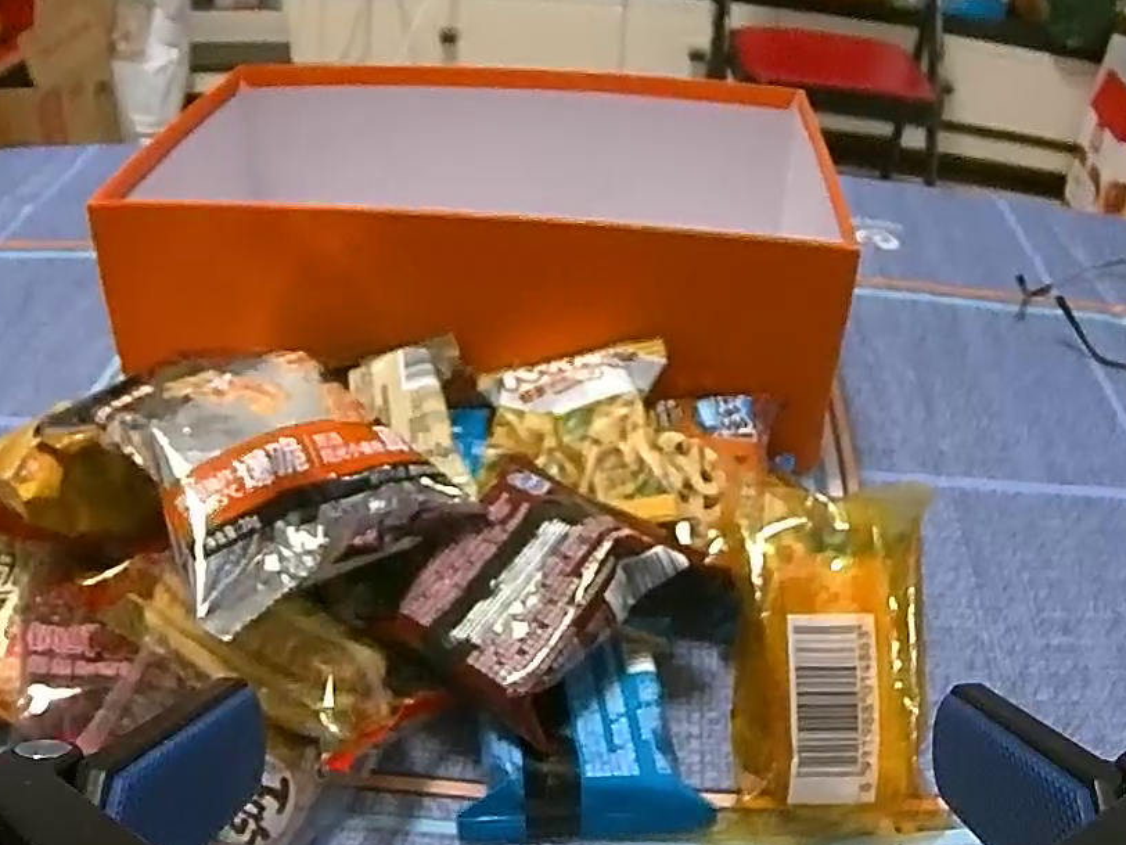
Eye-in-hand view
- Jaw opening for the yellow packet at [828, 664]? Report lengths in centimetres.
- Around 5.4 cm
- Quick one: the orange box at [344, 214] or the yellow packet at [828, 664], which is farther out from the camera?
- The orange box
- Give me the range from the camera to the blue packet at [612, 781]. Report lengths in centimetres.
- Around 26.7 cm
